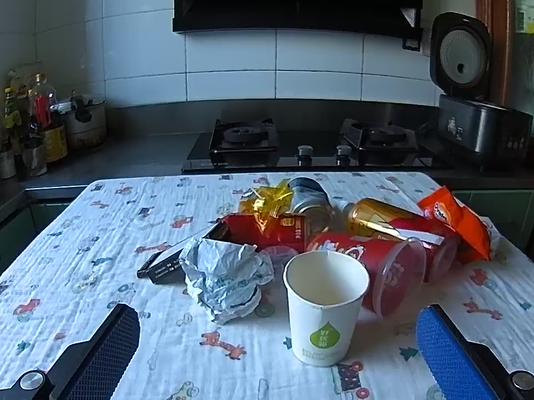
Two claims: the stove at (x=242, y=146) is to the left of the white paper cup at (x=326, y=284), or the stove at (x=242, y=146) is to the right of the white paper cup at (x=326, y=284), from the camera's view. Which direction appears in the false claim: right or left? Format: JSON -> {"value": "right"}
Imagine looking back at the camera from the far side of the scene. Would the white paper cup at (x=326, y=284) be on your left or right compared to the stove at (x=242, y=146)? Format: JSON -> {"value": "left"}
